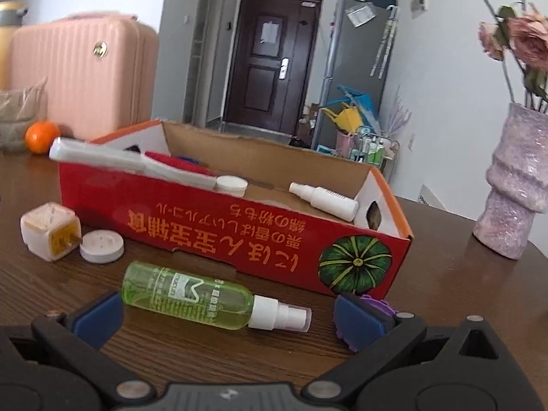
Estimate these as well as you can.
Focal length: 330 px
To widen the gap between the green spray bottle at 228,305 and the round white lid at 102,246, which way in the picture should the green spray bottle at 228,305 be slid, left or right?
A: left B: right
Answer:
B
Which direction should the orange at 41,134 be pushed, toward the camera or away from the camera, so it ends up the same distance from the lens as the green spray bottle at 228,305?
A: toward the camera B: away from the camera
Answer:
A
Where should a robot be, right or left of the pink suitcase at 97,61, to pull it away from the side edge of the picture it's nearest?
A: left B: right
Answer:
B
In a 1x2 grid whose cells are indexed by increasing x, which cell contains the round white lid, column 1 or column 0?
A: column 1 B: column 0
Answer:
B
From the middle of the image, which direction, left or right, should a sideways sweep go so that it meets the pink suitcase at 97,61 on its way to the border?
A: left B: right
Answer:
A
